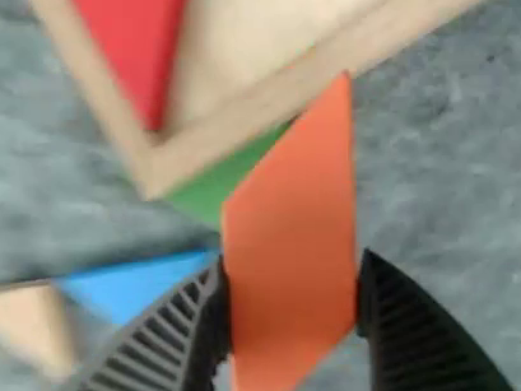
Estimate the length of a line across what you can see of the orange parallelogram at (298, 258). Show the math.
Physical size ≈ 2.7 cm
Endpoints: (224, 261), (355, 257)
Size in the image = √((355 - 224)² + (261 - 257)²) = 131 px
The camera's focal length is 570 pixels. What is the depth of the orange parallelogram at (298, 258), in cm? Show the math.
Depth = focal length · physical size / size in the image = 570 · 2.7 / 131 = 11.7 cm
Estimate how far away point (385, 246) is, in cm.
16.1
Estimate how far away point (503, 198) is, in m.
0.153
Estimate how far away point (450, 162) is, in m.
0.154
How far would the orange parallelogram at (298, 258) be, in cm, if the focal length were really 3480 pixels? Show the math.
Depth = focal length · physical size / size in the image = 3480 · 2.7 / 131 = 71.7 cm
